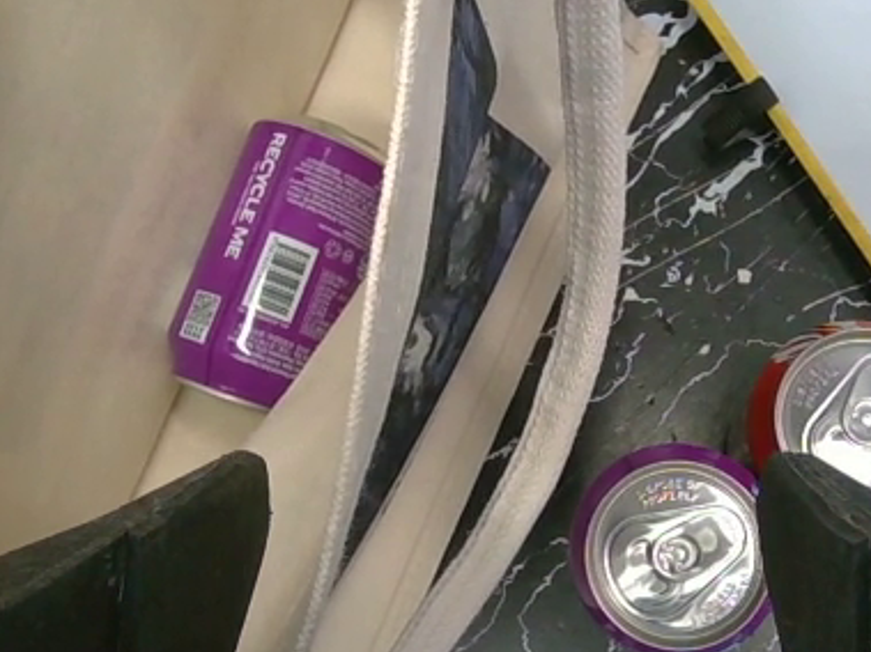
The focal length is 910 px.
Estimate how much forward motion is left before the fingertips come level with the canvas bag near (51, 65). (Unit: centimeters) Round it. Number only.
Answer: 17
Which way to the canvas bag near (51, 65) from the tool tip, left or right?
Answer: left
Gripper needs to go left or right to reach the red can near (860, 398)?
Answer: right
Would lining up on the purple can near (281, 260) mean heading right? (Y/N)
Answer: N
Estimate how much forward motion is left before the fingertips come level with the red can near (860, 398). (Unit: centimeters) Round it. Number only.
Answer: 8
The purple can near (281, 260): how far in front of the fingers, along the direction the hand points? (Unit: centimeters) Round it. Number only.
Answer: 17
